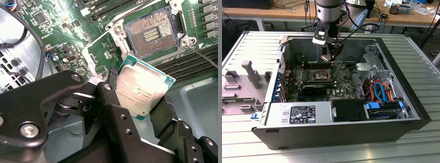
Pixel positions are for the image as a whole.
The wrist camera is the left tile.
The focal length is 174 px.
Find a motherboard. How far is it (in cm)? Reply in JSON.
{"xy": [52, 24], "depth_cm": 21.8}
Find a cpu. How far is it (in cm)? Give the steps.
Location: (141, 91)
Edge pixels: (117, 76), (158, 100)
Size in pixels = sqrt((158 - 117)^2 + (100 - 76)^2) = 48 px
Physical size: about 4.0 cm
Distance from the camera = focal length * physical size / size in pixels = 174 * 4.0 / 48 = 14.5 cm
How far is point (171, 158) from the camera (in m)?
0.089
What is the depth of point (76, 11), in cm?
20.8
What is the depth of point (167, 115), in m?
0.132
